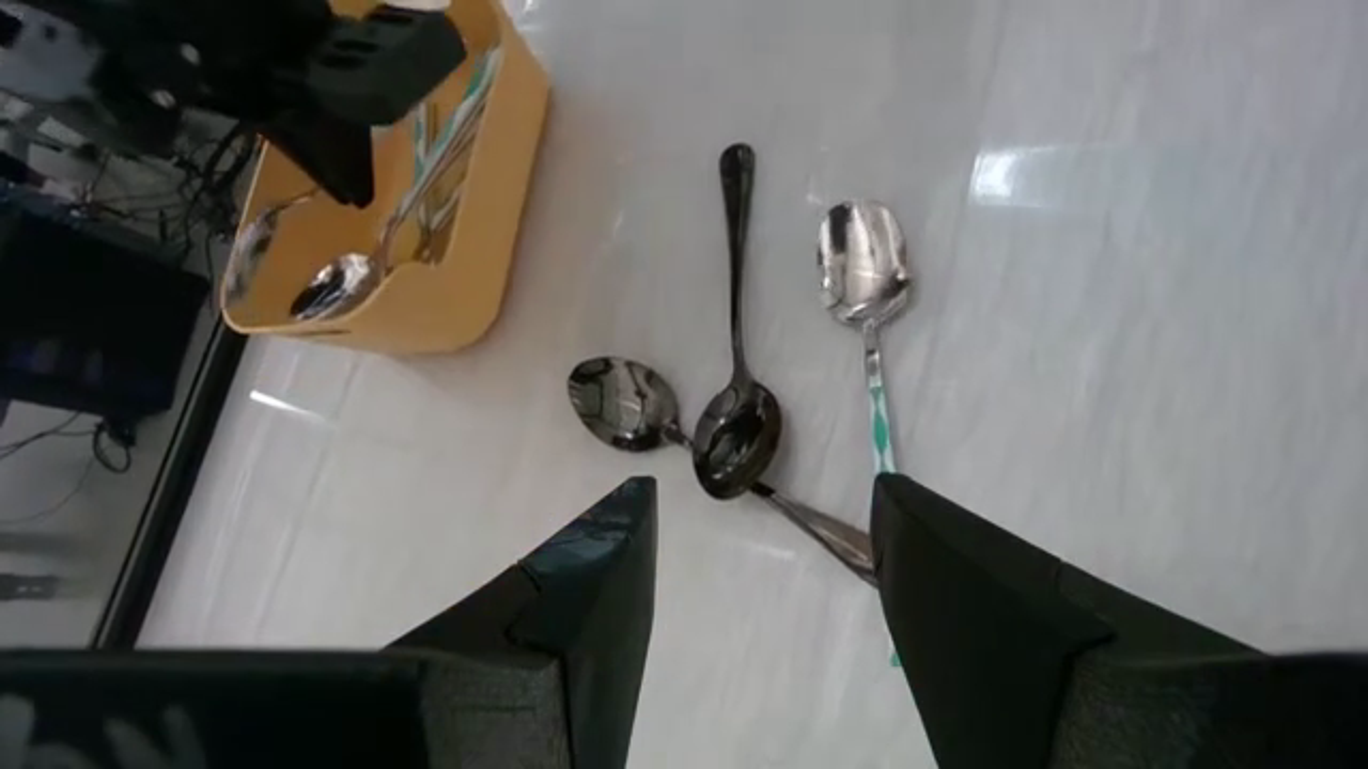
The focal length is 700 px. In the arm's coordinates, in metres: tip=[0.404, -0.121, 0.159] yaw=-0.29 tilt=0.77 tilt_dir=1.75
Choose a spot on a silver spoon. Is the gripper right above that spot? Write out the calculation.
Silver spoon: at (625, 402)
Going straight down, the gripper lands at: (901, 575)
Gap right in the picture ≈ -0.111 m
Gap up in the picture ≈ 0.077 m
Picture right, in the arm's axes = (cos(yaw), sin(yaw)) = (cos(-0.29), sin(-0.29)) = (0.958, -0.286)
Picture up, in the arm's axes = (-sin(yaw), cos(yaw)) = (0.286, 0.958)
Move = gap right × picture right + gap up × picture up = -0.111 × (0.958, -0.286) + 0.077 × (0.286, 0.958) = (-0.084, 0.106) m
New position = tip + move = (0.404, -0.121) + (-0.084, 0.106) = (0.320, -0.015) m
Distance to move = √((-0.084)² + 0.106²) = 0.135 m
Lined up (within 0.02 m)? 0.135 ≥ 0.02, so no
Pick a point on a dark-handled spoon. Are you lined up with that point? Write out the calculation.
Dark-handled spoon: at (738, 430)
Going straight down, the gripper lands at: (901, 575)
Gap right in the picture ≈ -0.057 m
Gap up in the picture ≈ 0.057 m
Picture right, in the arm's axes = (cos(yaw), sin(yaw)) = (cos(-0.29), sin(-0.29)) = (0.958, -0.286)
Picture up, in the arm's axes = (-sin(yaw), cos(yaw)) = (0.286, 0.958)
Move = gap right × picture right + gap up × picture up = -0.057 × (0.958, -0.286) + 0.057 × (0.286, 0.958) = (-0.038, 0.071) m
New position = tip + move = (0.404, -0.121) + (-0.038, 0.071) = (0.366, -0.050) m
Distance to move = √((-0.038)² + 0.071²) = 0.081 m
Lined up (within 0.02 m)? 0.081 ≥ 0.02, so no
